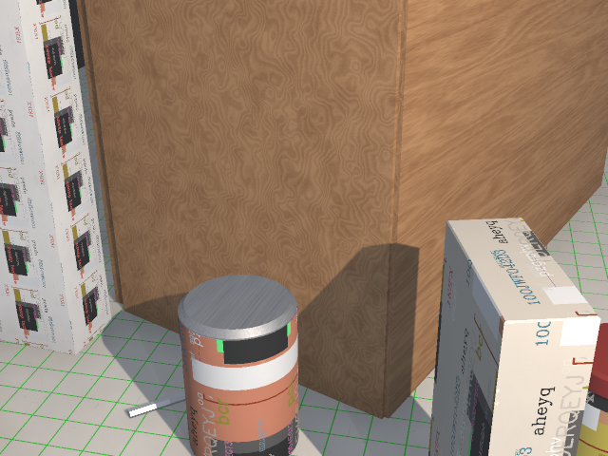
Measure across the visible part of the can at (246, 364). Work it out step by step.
Physical span ≈ 7.1 cm
Edges: (182, 366), (297, 364)
Apparent span = √((297 − 182)² + (366 − 364)²) = 115 px
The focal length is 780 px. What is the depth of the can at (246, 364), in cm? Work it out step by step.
Distance from the camera = focal length × physical span / apparent span = 780 × 7.1 / 115 = 48.2 cm
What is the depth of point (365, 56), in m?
0.45
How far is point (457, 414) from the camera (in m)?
0.40
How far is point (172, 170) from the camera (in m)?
0.58
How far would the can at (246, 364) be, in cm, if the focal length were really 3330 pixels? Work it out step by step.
Distance from the camera = focal length × physical span / apparent span = 3330 × 7.1 / 115 = 205.6 cm
